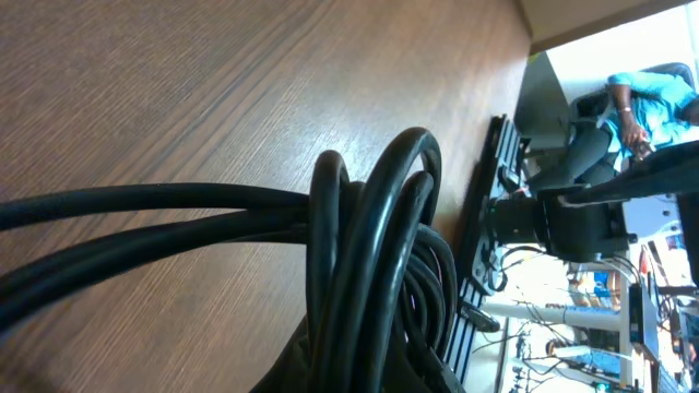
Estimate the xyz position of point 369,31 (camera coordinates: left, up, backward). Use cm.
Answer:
(-2.1, 18.4, -39.2)

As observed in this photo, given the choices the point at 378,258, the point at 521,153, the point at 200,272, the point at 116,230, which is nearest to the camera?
the point at 378,258

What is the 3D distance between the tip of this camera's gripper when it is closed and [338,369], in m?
0.035

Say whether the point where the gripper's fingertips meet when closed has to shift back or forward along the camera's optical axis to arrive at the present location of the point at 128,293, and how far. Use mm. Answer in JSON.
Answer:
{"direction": "forward", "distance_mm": 115}

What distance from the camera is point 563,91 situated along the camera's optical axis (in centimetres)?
240.6

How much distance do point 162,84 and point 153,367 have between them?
181 mm

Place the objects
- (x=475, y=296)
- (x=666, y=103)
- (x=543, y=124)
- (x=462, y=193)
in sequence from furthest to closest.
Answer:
(x=543, y=124) → (x=666, y=103) → (x=462, y=193) → (x=475, y=296)

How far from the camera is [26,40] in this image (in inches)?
7.51

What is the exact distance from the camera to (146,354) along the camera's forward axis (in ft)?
0.703

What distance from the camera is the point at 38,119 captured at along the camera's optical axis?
0.626ft

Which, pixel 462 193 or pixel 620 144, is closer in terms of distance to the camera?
pixel 462 193

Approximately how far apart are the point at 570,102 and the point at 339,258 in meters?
2.837

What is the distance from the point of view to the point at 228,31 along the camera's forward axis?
0.274 m

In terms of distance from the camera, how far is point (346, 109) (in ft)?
1.165

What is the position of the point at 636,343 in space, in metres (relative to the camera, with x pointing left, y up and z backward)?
(-0.976, -0.500, -1.197)

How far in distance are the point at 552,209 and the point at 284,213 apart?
1.369 ft

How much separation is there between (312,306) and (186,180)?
209 mm

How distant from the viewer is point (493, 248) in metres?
0.488

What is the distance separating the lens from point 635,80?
1.999 m

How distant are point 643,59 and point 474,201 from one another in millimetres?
2323

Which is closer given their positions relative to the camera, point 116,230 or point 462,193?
point 116,230

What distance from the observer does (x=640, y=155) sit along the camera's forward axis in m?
1.983

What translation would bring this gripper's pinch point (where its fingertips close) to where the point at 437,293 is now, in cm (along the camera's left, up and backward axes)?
(-3.4, -0.2, -3.8)

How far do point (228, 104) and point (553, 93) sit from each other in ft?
8.856

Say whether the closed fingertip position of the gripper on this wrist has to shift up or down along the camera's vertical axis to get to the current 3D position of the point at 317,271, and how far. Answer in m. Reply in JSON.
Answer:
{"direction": "up", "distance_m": 0.020}

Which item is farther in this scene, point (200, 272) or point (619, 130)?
point (619, 130)

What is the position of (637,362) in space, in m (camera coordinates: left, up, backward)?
(-0.991, -0.573, -1.212)
